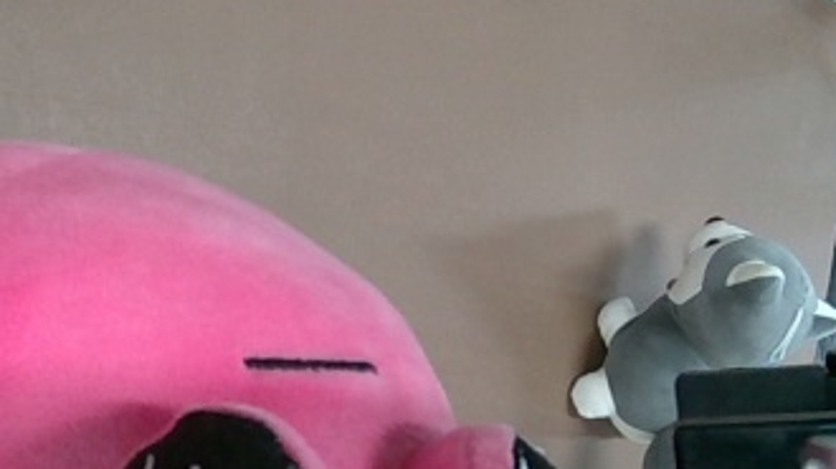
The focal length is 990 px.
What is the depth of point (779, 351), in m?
0.746
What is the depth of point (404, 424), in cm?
18.2
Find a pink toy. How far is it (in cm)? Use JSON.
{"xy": [3, 422], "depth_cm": 16.2}
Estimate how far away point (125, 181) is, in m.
0.186
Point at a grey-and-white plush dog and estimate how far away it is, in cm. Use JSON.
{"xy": [741, 308], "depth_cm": 73.7}
